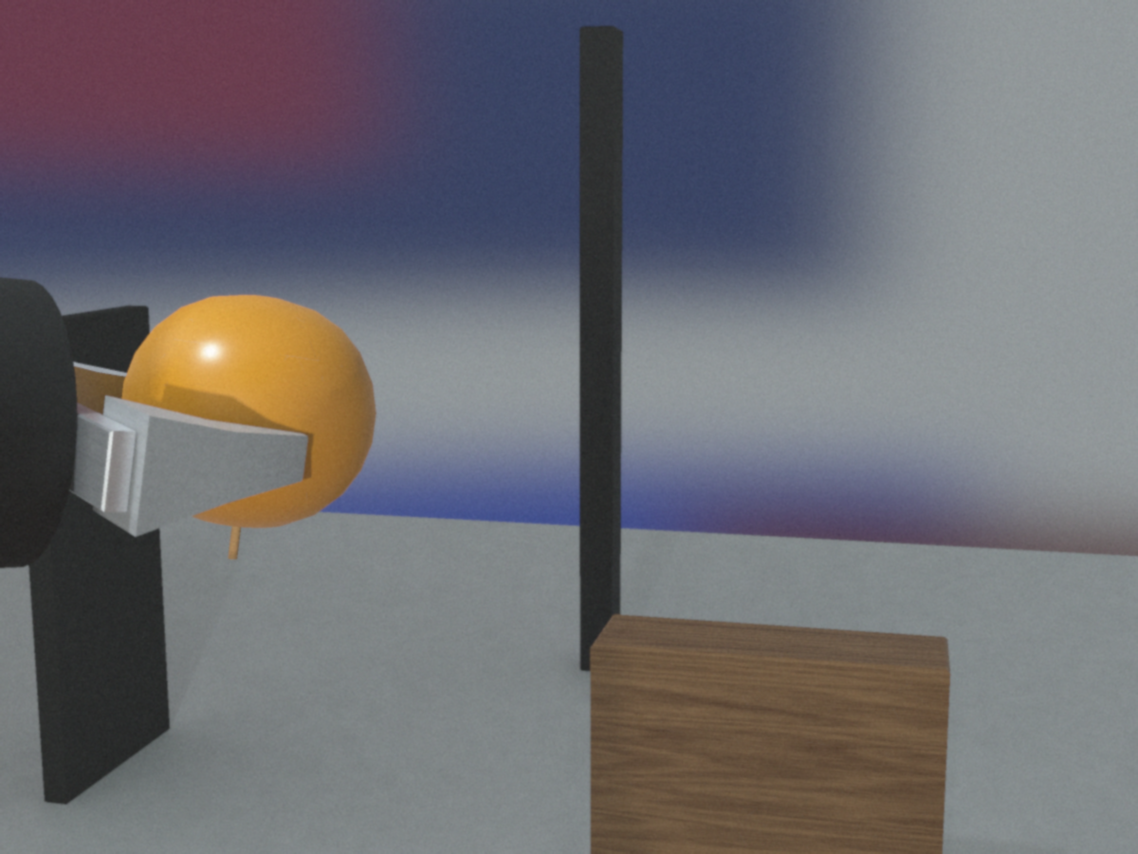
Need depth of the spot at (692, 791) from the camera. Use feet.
5.3

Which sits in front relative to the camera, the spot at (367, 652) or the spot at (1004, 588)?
spot at (367, 652)

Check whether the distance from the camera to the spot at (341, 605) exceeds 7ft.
yes

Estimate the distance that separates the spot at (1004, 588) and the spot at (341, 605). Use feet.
5.9

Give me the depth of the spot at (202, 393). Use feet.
1.1

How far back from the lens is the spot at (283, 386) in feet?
1.1

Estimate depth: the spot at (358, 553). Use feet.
14.0

